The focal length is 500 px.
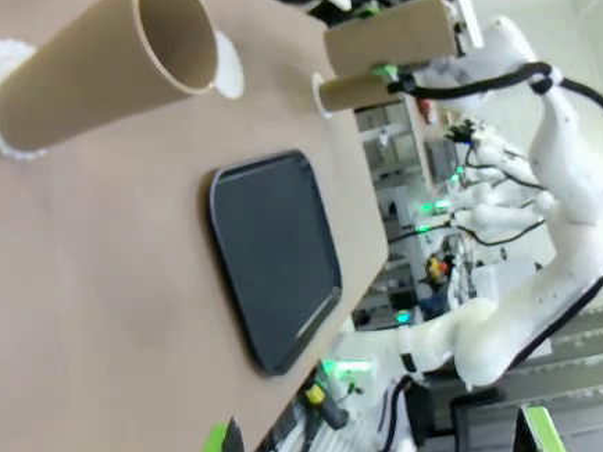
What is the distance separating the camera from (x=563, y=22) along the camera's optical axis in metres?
4.44

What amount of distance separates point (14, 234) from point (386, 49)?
1.594 feet

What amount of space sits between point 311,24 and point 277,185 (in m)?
0.52

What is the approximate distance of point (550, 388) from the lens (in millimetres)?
4418

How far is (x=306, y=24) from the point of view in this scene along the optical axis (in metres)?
1.03

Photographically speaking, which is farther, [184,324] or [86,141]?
[184,324]

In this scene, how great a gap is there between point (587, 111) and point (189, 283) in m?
5.08

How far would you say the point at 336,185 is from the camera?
99.2 cm

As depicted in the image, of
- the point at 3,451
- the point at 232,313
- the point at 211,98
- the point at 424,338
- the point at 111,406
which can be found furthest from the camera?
the point at 424,338

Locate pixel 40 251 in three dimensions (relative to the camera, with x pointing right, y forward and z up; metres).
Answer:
(-0.196, 0.345, -0.017)

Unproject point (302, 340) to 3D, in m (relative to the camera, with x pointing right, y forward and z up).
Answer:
(0.000, 0.695, -0.159)

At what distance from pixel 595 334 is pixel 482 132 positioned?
11.608 ft

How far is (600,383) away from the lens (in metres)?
4.22

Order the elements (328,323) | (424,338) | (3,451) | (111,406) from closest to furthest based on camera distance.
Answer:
1. (3,451)
2. (111,406)
3. (328,323)
4. (424,338)

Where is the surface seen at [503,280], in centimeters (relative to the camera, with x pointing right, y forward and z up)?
(114.7, 270.6, -30.3)

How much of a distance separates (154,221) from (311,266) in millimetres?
360

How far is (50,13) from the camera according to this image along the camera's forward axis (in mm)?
385

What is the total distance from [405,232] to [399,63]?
6.701 ft

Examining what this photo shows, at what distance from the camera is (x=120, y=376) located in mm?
390

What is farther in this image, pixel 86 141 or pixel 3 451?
pixel 86 141

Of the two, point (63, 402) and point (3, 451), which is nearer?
point (3, 451)

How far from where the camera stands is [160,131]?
51.1 centimetres

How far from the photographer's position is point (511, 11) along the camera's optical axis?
14.906ft
